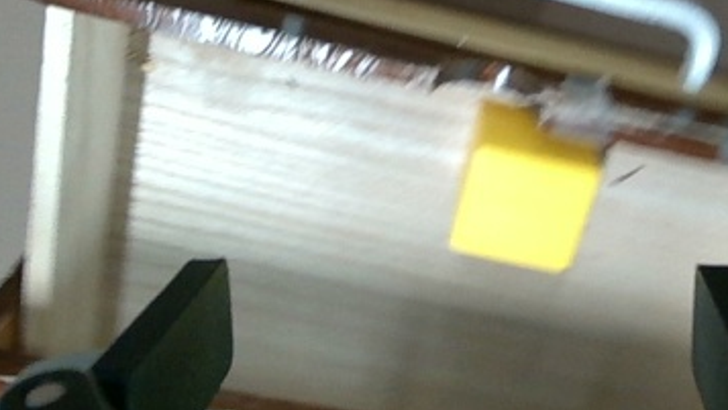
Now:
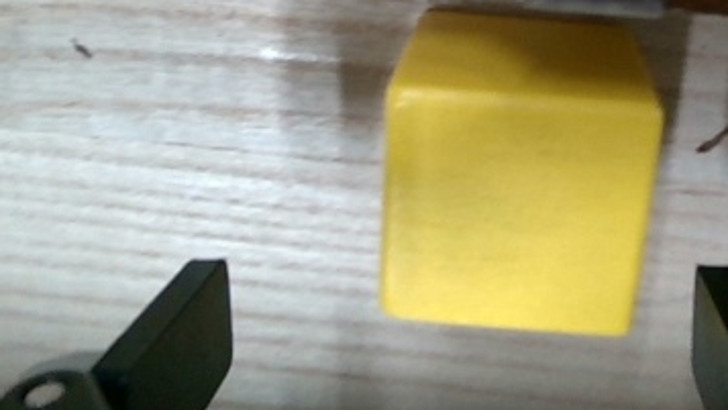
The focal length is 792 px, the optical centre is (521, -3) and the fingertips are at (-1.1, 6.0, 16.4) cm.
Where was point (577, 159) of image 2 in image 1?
[556, 190]
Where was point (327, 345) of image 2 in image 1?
[395, 256]
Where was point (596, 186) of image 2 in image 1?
[563, 205]
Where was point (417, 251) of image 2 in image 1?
[472, 220]
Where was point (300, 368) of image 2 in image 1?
[377, 265]
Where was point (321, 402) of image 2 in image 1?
[385, 286]
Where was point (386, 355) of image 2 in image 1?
[427, 265]
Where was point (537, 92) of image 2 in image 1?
[542, 158]
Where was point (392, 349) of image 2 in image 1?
[432, 262]
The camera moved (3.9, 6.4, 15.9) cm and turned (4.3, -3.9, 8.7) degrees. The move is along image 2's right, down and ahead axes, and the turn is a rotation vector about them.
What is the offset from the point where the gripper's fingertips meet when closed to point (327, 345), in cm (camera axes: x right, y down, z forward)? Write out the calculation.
Same point in image 1: (395, 256)
Lens distortion: small
With the camera's turn undone = (395, 256) rotated by (-4.3, 3.9, -8.7) degrees = (493, 334)
Shift in x = 493 − 327 = 166 px
Pixels from centre = 493 − 521 = -28 px
Depth = (focal length × move right − pixels from centre × move ahead) / shift = (792 × 3.9 − (-28) × 15.9) / 166 = (3088.8 − (-445.2)) / 166 = 3534 / 166 = 21.3 cm
Right of the camera ≈ -5.3 cm
Down from the camera ≈ 9.5 cm
From the fingertips = (right, down, depth) − fingertips = (-5.3, 9.5, 21.3) − (-1.1, 6.0, 16.4) = (-4.2, 3.5, 4.9) cm
Between the fingers? no
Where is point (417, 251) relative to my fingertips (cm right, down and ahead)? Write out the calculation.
Same point in image 1: (472, 220)
Lens distortion: small
With the camera's turn undone = (472, 220) rotated by (-4.3, 3.9, -8.7) degrees = (565, 286)
Shift in x = 565 − 417 = 148 px
Pixels from centre = 565 − 521 = 44 px
Depth = (focal length × move right − pixels from centre × move ahead) / shift = (792 × 3.9 − 44 × 15.9) / 148 = (3088.8 − 699.6) / 148 = 2389.2 / 148 = 16.1 cm
Right of the camera = (x − centre x) × depth / focal length = (417 − 521) × 16.1 / 792 = -2.1 cm
Down from the camera = (y − centre y) × depth / focal length = (251 − (-3)) × 16.1 / 792 = 5.2 cm
From the fingertips = (right, down, depth) − fingertips = (-2.1, 5.2, 16.1) − (-1.1, 6.0, 16.4) = (-1.0, -0.8, -0.3) cm
Between the fingers? yes
